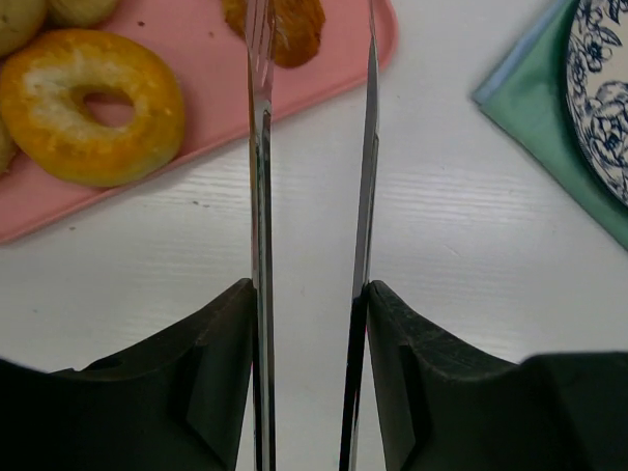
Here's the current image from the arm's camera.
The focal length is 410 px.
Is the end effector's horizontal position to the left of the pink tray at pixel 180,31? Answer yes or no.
no
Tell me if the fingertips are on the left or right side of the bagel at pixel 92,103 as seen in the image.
right
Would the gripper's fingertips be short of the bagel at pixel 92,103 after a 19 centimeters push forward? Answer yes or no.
no
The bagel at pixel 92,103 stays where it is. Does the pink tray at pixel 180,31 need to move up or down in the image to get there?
down
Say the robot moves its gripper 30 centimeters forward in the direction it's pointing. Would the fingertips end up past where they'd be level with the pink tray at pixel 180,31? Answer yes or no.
yes
